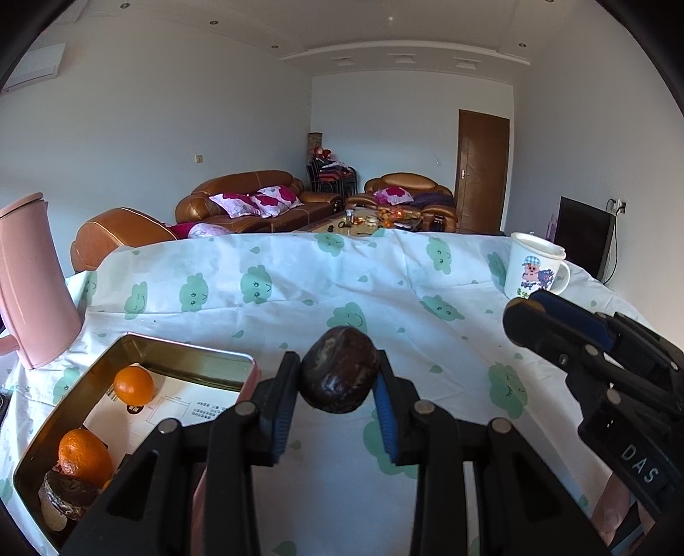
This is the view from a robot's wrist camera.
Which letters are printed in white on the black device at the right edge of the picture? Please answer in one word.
DAS
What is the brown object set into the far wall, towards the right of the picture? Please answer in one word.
Door
How far from the camera would you say the dark passion fruit at (340, 370) is? In metres, please.
0.1
Depth estimate for the point at (295, 276), please. In metres, please.
0.4
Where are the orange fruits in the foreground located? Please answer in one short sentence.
The orange fruits are in the open rectangular tin on the left.
depth of the point at (143, 117)
In metres, please.
1.5
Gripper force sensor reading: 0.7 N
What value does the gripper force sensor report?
0.7 N
